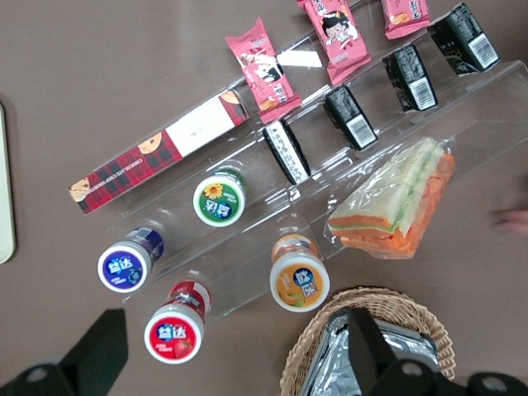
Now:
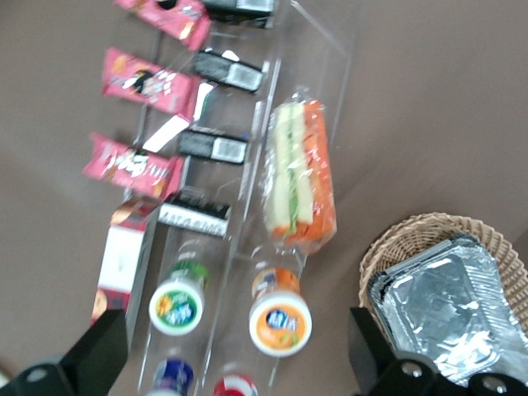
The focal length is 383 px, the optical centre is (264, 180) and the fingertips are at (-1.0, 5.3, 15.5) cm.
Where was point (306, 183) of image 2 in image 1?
[416, 207]
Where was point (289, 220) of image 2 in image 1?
[393, 221]
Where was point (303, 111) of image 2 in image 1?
[442, 156]
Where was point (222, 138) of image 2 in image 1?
[364, 118]
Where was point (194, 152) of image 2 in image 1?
[339, 109]
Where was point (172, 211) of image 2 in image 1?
[280, 132]
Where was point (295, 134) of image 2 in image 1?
[428, 166]
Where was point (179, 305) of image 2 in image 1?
[224, 202]
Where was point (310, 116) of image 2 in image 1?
[444, 164]
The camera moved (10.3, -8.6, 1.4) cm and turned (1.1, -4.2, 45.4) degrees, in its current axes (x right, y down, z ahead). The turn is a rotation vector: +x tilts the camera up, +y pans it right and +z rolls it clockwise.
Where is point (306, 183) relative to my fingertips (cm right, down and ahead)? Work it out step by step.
In image 1: (416, 207)
Lens distortion: small
With the camera's turn undone = (416, 207) rotated by (-1.1, 4.2, -45.4) degrees = (422, 84)
Parallax in x = 422 − 306 = 116 px
Pixels from centre = 422 − 264 = 158 px
Depth = (focal length × move right − pixels from centre × move ahead) ÷ parallax = (383 × 10.3 − 158 × 1.4) ÷ 116 = (3944.9 − 221.2) ÷ 116 = 3723.7 ÷ 116 = 32.1 cm
Right of the camera = (x − centre x) × depth ÷ focal length = (306 − 264) × 32.1 ÷ 383 = 3.5 cm
Down from the camera = (y − centre y) × depth ÷ focal length = (183 − 180) × 32.1 ÷ 383 = 0.3 cm
From the fingertips = (right, down, depth) − fingertips = (3.5, 0.3, 32.1) − (-1.0, 5.3, 15.5) = (4.5, -5.0, 16.6) cm
Between the fingers? no
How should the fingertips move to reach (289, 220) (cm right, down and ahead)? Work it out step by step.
In image 1: (393, 221)
Lens distortion: small
With the camera's turn undone = (393, 221) rotated by (-1.1, 4.2, -45.4) degrees = (415, 111)
Parallax in x = 415 − 289 = 126 px
Pixels from centre = 415 − 264 = 151 px
Depth = (focal length × move right − pixels from centre × move ahead) ÷ parallax = (383 × 10.3 − 151 × 1.4) ÷ 126 = (3944.9 − 211.4) ÷ 126 = 3733.5 ÷ 126 = 29.6 cm
Right of the camera = (x − centre x) × depth ÷ focal length = (289 − 264) × 29.6 ÷ 383 = 1.9 cm
Down from the camera = (y − centre y) × depth ÷ focal length = (220 − 180) × 29.6 ÷ 383 = 3.1 cm
From the fingertips = (right, down, depth) − fingertips = (1.9, 3.1, 29.6) − (-1.0, 5.3, 15.5) = (2.9, -2.2, 14.1) cm
Between the fingers? no
